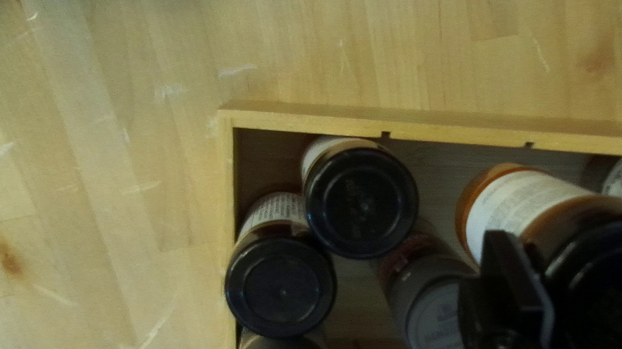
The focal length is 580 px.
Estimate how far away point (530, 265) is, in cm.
15.2
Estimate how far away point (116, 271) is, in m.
0.336
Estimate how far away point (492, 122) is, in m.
0.289
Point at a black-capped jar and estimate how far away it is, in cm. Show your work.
Location: (360, 189)
Endpoints: (304, 197), (417, 197)
Size in the image = 417 - 304 = 113 px
Physical size ≈ 4.4 cm
Depth = focal length * physical size / size in the image = 580 * 4.4 / 113 = 22.6 cm
